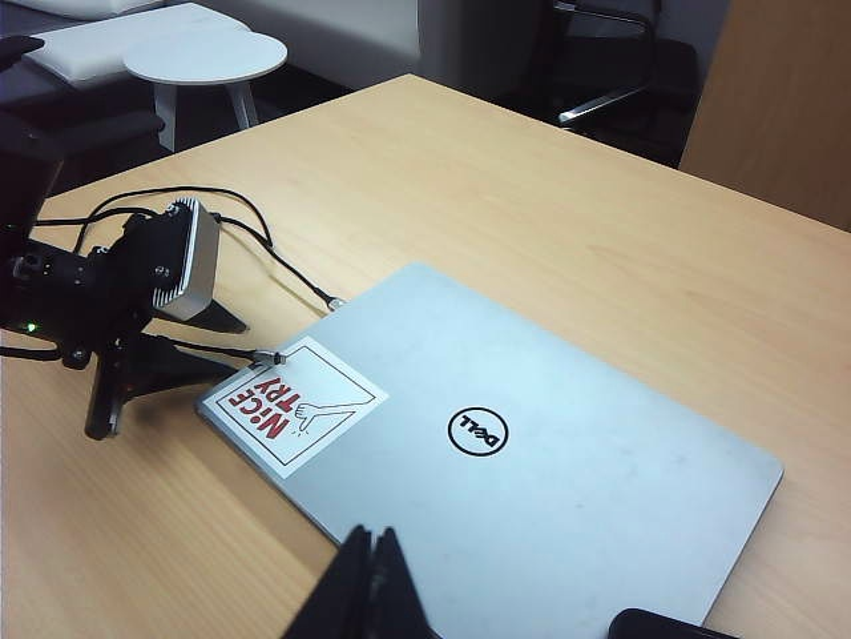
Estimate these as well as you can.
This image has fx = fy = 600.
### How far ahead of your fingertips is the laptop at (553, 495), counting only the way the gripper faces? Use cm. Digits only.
19.5

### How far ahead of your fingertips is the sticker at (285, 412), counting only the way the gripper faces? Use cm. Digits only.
25.1

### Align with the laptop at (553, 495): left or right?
right

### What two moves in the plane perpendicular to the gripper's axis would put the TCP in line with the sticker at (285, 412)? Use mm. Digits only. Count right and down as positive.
(-96, 186)

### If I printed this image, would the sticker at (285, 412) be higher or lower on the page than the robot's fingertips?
higher

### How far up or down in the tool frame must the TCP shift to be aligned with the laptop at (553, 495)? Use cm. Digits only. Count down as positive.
20.1

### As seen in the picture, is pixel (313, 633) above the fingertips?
no

